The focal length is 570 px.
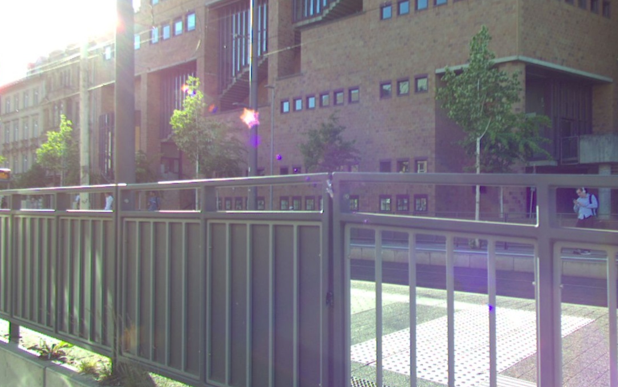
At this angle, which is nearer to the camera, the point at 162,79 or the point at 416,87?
the point at 416,87

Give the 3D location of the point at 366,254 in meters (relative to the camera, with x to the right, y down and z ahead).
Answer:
(1.46, 1.46, 14.14)

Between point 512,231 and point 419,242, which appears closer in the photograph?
point 512,231

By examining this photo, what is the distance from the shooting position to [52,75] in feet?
210

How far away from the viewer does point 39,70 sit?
6789 cm

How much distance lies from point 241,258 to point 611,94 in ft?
85.7

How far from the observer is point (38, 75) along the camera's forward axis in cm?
6560

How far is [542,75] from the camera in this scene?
29.9 metres

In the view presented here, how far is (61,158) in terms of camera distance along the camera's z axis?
31.1 metres

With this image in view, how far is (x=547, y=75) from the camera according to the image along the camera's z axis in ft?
98.7

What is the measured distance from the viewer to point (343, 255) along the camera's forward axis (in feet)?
48.3

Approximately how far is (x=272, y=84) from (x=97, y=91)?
25.6m

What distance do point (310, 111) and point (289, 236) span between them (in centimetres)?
1779

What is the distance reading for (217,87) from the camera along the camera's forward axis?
150 feet

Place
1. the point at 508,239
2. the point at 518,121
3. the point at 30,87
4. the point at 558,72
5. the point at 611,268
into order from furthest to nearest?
the point at 30,87
the point at 558,72
the point at 518,121
the point at 508,239
the point at 611,268

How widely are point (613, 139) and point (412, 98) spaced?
34.4 ft

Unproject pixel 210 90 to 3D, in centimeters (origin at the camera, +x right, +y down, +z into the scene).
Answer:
(-770, -783, 4516)

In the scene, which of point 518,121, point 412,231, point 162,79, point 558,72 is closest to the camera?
point 412,231

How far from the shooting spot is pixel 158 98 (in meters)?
51.5

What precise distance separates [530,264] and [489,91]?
17.7 feet

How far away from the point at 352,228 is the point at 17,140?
64.9 m

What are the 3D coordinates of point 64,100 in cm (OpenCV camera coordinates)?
(-2497, -917, 5947)

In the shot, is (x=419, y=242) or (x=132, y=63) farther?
(x=419, y=242)
